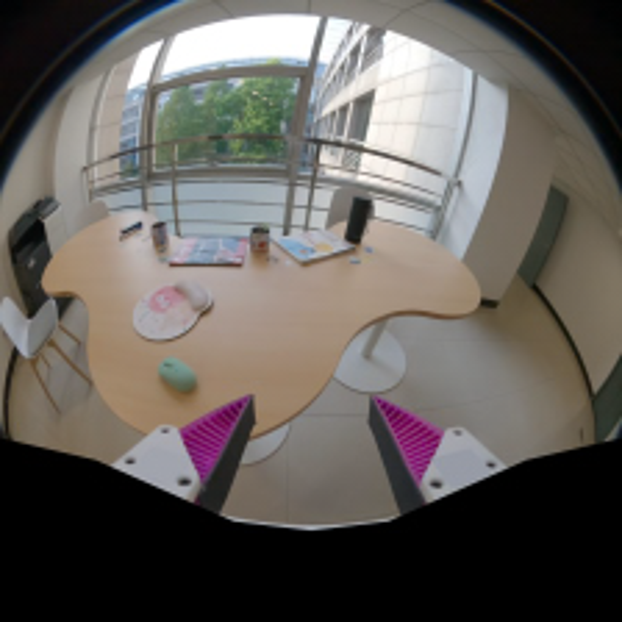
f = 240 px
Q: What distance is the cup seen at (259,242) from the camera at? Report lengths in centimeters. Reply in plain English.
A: The cup seen at (259,242) sits about 83.6 centimetres away.
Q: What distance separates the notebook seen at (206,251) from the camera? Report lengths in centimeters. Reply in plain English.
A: 82.9 centimetres.
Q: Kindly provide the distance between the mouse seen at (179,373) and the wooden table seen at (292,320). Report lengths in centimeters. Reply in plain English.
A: Close to 32.0 centimetres.
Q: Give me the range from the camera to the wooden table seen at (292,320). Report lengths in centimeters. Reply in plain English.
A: Somewhere near 63.9 centimetres.
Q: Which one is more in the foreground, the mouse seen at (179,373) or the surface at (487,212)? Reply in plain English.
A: The mouse seen at (179,373), by the look of it.
